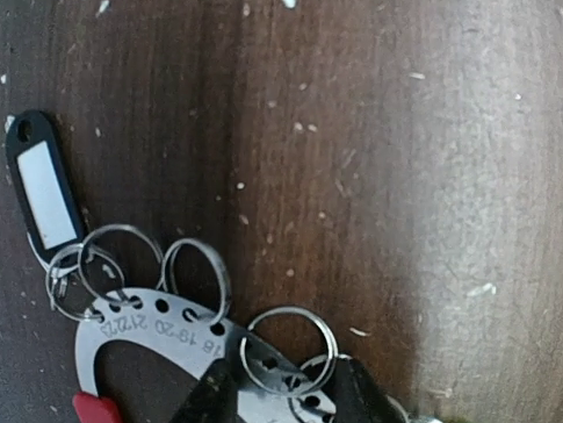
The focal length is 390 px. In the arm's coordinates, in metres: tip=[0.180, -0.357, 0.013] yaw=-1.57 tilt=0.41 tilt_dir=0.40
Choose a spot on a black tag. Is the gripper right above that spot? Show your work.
Black tag: at (44, 190)
Where the gripper would land: (287, 372)
Offset right in the picture ≈ -0.071 m
Offset up in the picture ≈ 0.048 m
Picture right, in the arm's axes = (cos(yaw), sin(yaw)) = (cos(-1.57), sin(-1.57)) = (0.001, -1.000)
Picture up, in the arm's axes = (-sin(yaw), cos(yaw)) = (1.000, 0.001)
Move = offset right × picture right + offset up × picture up = -0.071 × (0.001, -1.000) + 0.048 × (1.000, 0.001) = (0.048, 0.071) m
Target = tip + move = (0.180, -0.357) + (0.048, 0.071) = (0.228, -0.286) m
Distance to move = √(0.048² + 0.071²) = 0.086 m
Lined up (within 0.02 m)? 0.086 ≥ 0.02, so no
